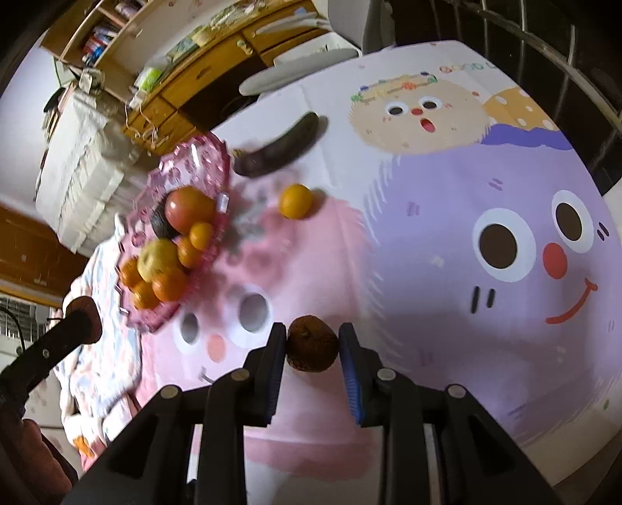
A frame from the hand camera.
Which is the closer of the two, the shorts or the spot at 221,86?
not visible
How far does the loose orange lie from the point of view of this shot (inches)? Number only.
8.8
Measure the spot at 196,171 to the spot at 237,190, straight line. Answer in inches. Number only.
3.2
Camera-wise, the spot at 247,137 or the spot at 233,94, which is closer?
spot at 247,137
